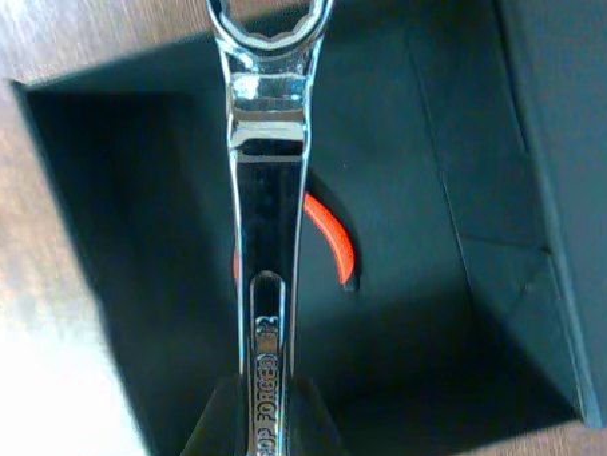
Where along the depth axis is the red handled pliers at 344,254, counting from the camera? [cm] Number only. 24.4
